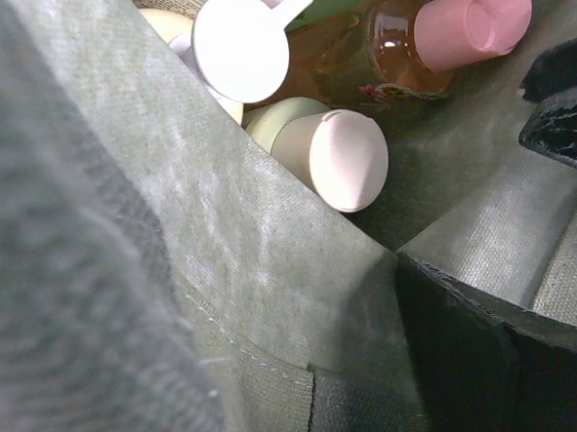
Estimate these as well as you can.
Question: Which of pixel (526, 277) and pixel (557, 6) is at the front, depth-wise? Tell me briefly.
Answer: It looks like pixel (526, 277) is nearer.

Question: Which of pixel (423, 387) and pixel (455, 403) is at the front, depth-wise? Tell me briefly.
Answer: It looks like pixel (455, 403) is nearer.

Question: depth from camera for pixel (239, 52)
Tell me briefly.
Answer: 4.2 inches.

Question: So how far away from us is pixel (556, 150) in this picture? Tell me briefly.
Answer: The depth is 3.7 inches.

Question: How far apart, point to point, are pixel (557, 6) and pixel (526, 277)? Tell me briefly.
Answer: Around 4.5 inches.

